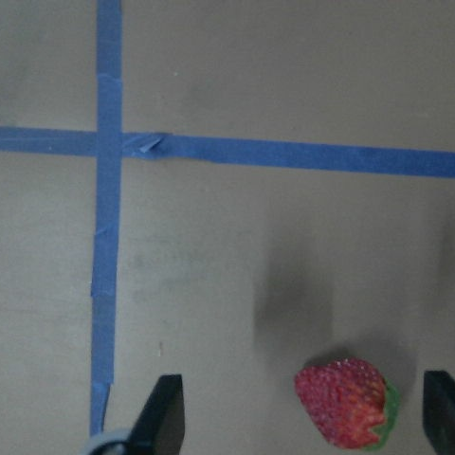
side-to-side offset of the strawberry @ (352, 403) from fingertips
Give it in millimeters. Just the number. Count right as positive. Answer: 18
